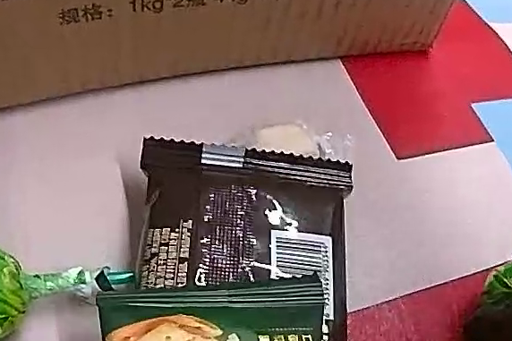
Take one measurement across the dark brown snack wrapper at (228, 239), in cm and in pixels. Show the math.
True span ~ 5.3 cm
Endpoints: (141, 230), (344, 251)
Span in the image = sqrt((344 - 141)**2 + (251 - 230)**2) = 204 px
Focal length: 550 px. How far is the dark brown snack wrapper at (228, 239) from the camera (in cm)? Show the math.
Distance from the camera = focal length * true span / span in the image = 550 * 5.3 / 204 = 14.3 cm
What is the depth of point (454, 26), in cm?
22.7
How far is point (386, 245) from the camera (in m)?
0.166
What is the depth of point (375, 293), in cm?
15.8
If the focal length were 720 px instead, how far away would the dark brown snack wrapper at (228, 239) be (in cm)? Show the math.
Distance from the camera = focal length * true span / span in the image = 720 * 5.3 / 204 = 18.7 cm
